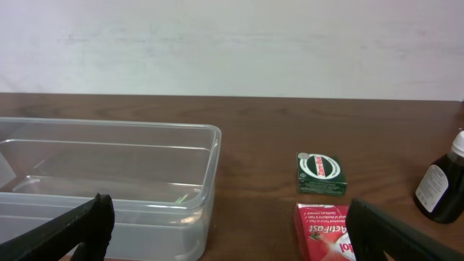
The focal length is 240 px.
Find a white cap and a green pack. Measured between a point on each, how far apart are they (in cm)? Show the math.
White cap: pixel (458, 143), depth ≈ 25.3 cm
Green pack: pixel (321, 177), depth ≈ 31.7 cm
Gap in the image plane ≈ 13.4 cm
Depth gap = 31.7 - 25.3 = 6.4 cm
Total distance = sqrt(gap in the image plane^2 + depth gap^2) = sqrt(13.4^2 + 6.4^2) = 14.8 cm
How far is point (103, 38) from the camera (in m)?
0.548
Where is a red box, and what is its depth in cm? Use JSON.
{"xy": [324, 242], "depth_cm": 22.5}
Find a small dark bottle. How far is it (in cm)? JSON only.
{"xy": [438, 196], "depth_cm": 27.2}
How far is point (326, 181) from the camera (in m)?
0.312
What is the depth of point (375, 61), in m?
0.547
